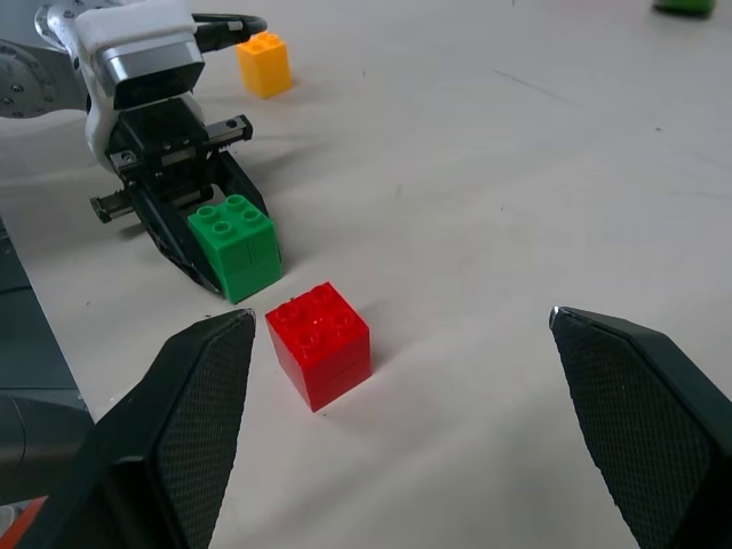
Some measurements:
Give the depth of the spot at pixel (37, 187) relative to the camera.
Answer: around 291 millimeters
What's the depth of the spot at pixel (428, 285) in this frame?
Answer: around 227 millimeters
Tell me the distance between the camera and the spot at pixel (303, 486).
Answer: around 164 millimeters
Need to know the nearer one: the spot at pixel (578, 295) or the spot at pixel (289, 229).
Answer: the spot at pixel (578, 295)
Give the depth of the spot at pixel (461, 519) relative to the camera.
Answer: around 153 millimeters
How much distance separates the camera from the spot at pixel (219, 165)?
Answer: around 256 millimeters
